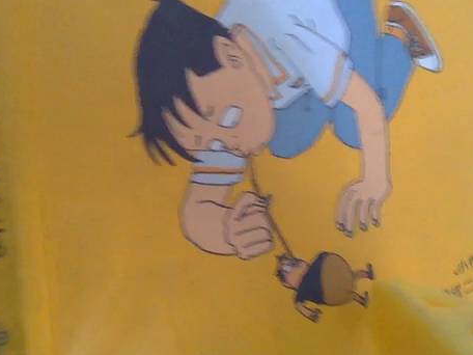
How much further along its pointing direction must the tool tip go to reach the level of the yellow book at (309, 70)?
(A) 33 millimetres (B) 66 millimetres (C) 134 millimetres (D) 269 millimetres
(A) 33 millimetres
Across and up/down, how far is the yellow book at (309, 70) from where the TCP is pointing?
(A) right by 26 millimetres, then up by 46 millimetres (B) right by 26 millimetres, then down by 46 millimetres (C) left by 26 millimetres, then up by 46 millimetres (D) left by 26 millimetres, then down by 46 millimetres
(A) right by 26 millimetres, then up by 46 millimetres
